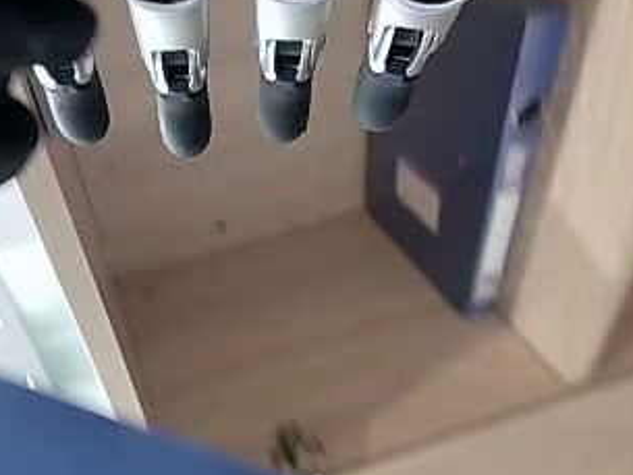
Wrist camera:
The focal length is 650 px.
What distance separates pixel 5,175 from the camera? 6.2 centimeters
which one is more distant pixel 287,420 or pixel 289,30 Pixel 287,420
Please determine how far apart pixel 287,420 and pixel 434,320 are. 18.2 centimeters
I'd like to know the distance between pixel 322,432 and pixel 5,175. 53.1 centimeters
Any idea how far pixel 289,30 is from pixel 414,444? 46.2 centimeters
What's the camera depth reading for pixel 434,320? 66.3 centimeters
